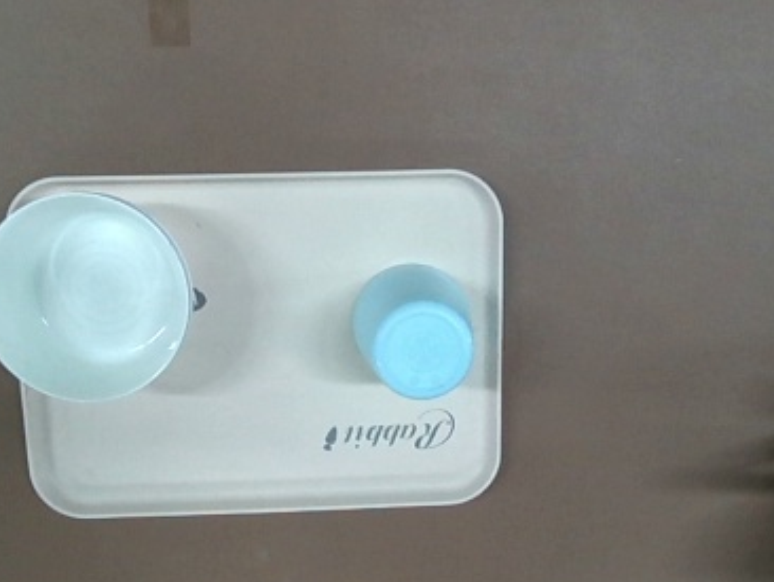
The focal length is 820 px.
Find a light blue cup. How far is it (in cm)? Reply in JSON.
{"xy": [415, 331], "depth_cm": 44.2}
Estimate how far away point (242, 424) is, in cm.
53.4
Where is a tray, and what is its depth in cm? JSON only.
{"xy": [269, 453], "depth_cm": 53.9}
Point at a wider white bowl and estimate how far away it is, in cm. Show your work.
Position in the image: (81, 297)
Edge pixels: (24, 384), (139, 211)
Apparent span = sqrt((139 - 24)**2 + (384 - 211)**2) = 208 px
Real span ~ 11.7 cm
Distance = focal length * real span / apparent span = 820 * 11.7 / 208 = 46.1 cm
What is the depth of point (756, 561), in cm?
57.5
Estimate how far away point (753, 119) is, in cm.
51.7
